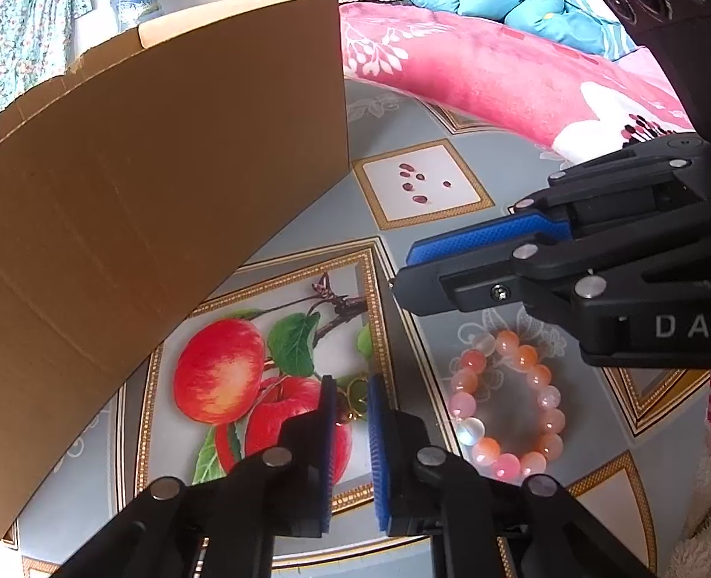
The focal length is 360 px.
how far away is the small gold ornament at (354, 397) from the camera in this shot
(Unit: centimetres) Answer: 12.8 cm
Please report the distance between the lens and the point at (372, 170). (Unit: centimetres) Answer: 21.2 cm
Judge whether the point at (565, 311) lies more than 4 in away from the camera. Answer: No
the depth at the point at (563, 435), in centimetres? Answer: 11.2 cm
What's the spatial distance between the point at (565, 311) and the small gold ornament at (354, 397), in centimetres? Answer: 8.1 cm
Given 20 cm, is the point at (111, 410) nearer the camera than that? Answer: Yes
